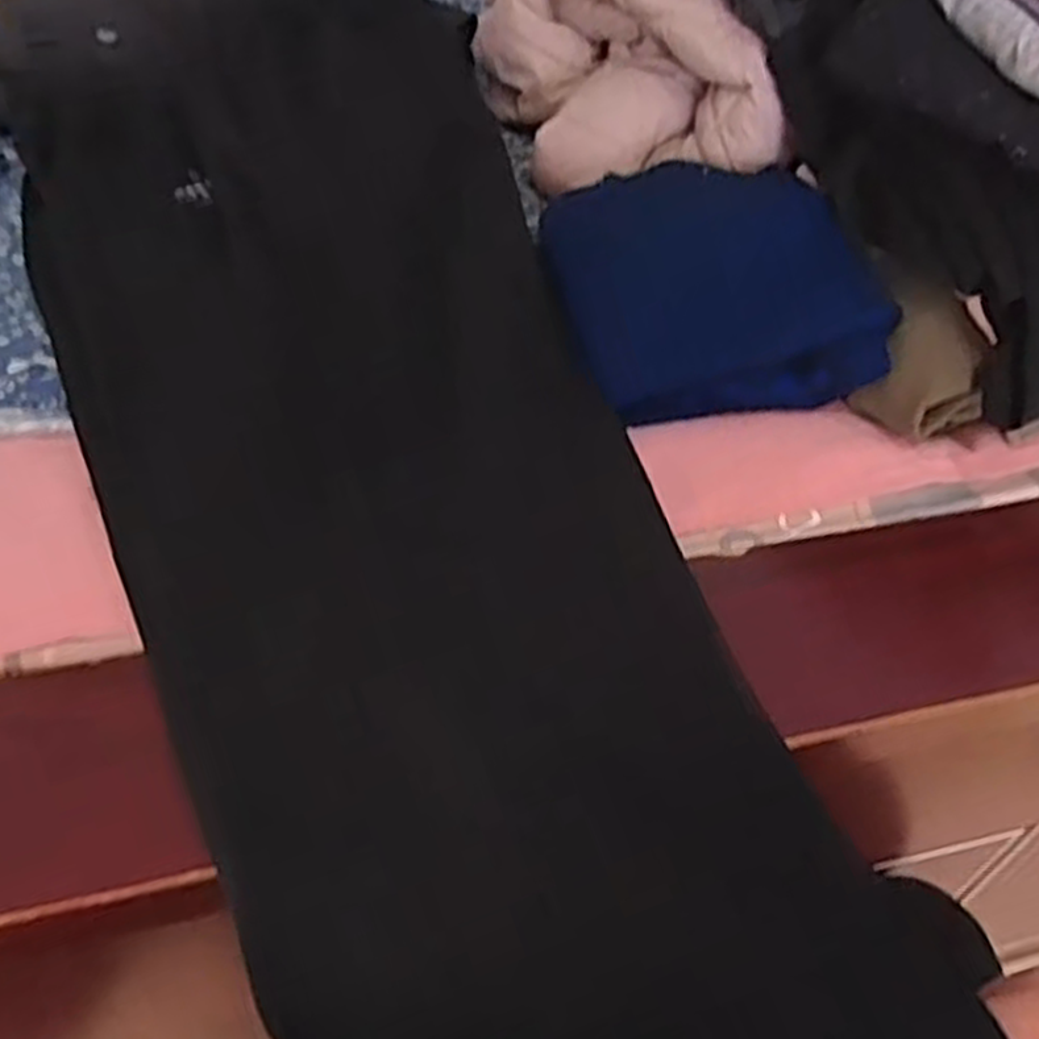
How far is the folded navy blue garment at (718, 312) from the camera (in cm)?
61.1
